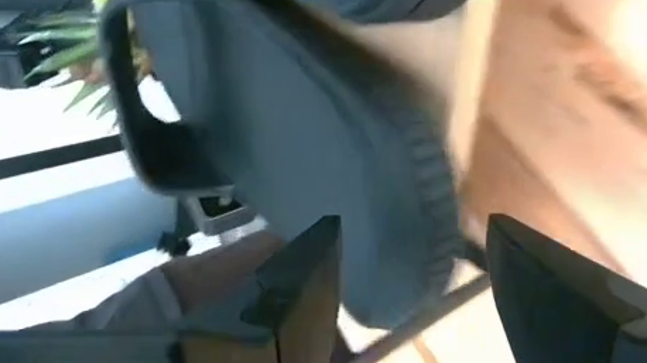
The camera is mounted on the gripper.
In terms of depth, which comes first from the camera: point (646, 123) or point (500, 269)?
point (500, 269)
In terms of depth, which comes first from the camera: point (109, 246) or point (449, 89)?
point (449, 89)
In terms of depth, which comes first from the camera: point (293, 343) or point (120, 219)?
point (293, 343)
